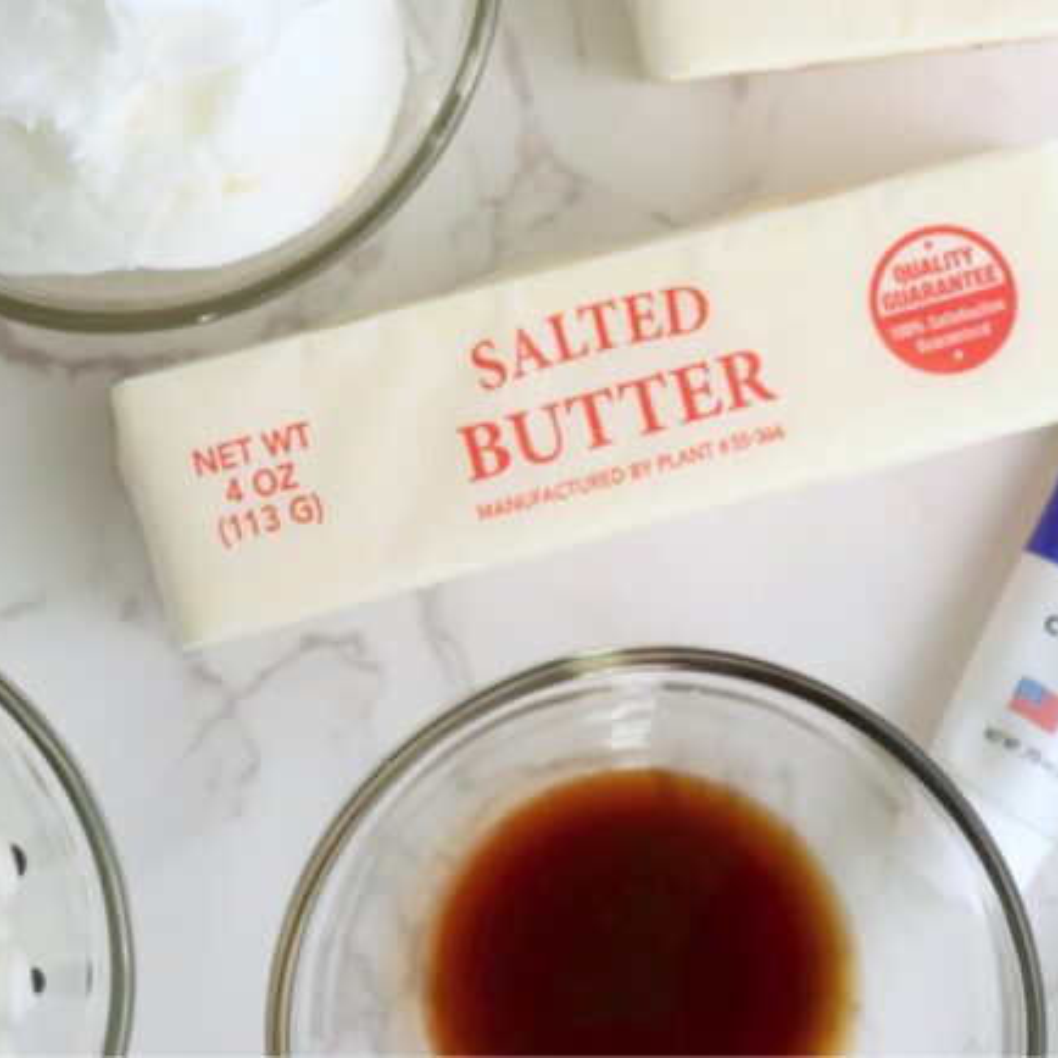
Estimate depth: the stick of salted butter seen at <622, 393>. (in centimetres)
39.5 cm
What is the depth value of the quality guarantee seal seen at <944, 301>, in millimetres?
394 mm
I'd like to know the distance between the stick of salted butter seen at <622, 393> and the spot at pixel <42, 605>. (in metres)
0.080 m
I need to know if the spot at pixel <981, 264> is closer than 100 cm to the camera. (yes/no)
Yes
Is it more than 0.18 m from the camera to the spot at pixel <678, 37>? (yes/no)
Yes
